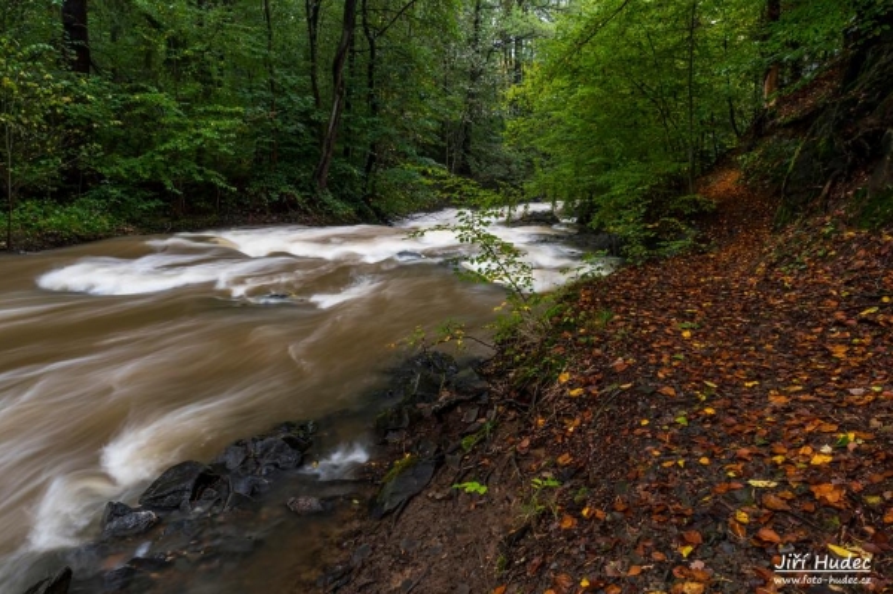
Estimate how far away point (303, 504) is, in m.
4.160
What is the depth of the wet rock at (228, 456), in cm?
474.6
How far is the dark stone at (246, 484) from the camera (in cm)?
437.7
